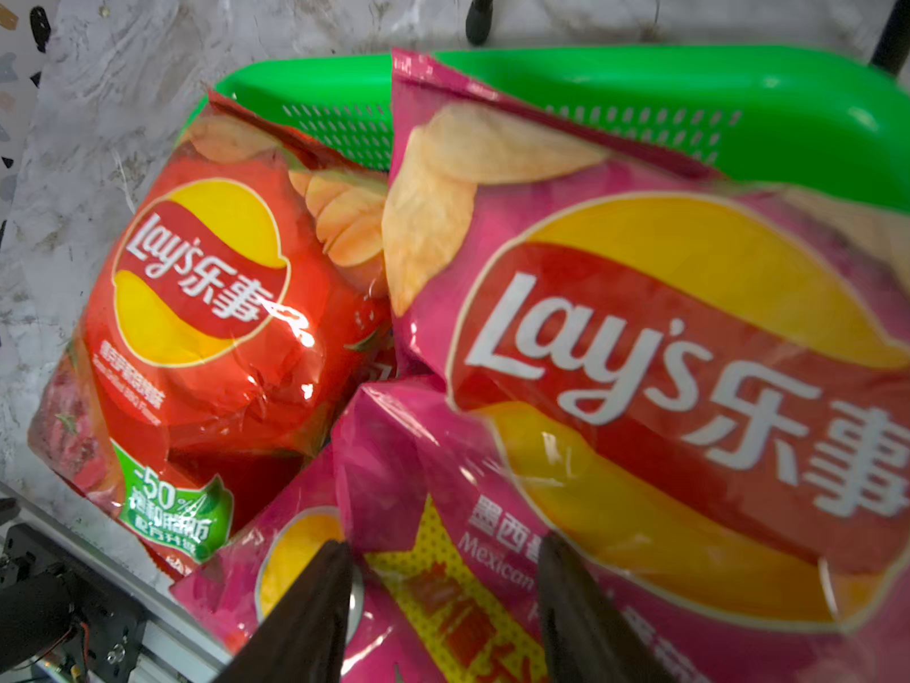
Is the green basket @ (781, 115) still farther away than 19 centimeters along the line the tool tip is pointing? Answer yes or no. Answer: No.
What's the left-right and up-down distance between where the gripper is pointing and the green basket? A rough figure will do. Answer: Right by 14 centimeters, up by 9 centimeters.
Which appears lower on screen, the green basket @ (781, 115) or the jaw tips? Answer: The jaw tips.
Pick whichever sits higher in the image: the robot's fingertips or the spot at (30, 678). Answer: The robot's fingertips.
